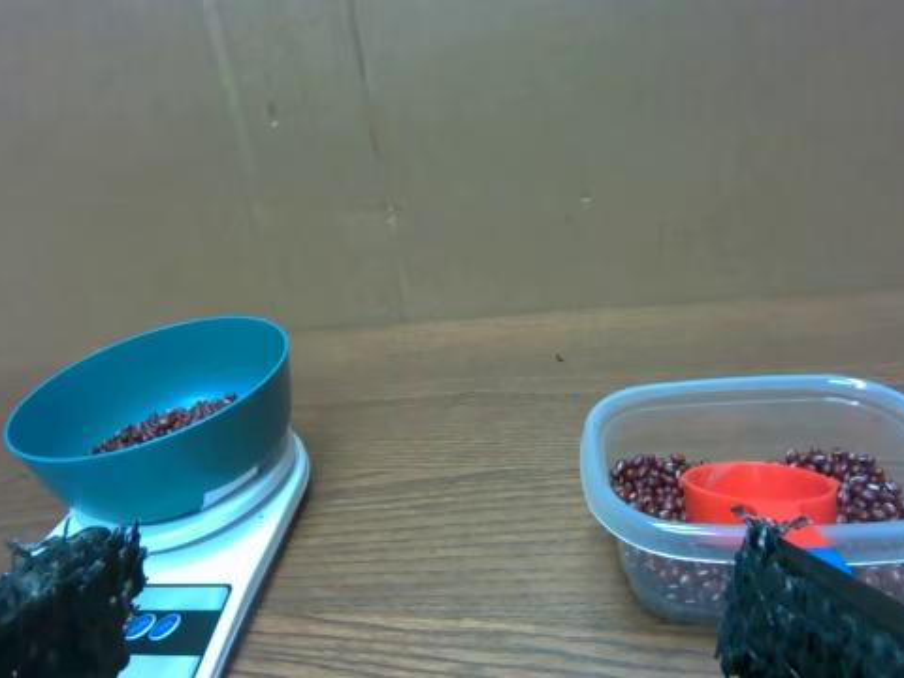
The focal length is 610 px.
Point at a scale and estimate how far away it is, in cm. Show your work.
Location: (211, 548)
Edges: (144, 525), (264, 580)
Size in the image = √((264 − 144)² + (580 − 525)²) = 132 px
Actual size ≈ 7.4 cm
Distance = focal length × actual size / size in the image = 610 × 7.4 / 132 = 34.2 cm
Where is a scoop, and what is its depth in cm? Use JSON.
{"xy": [780, 492], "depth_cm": 28.1}
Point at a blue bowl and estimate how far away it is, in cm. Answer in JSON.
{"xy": [194, 360], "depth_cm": 45.2}
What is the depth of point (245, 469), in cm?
35.3
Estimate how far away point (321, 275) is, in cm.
65.1
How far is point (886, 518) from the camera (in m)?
0.277
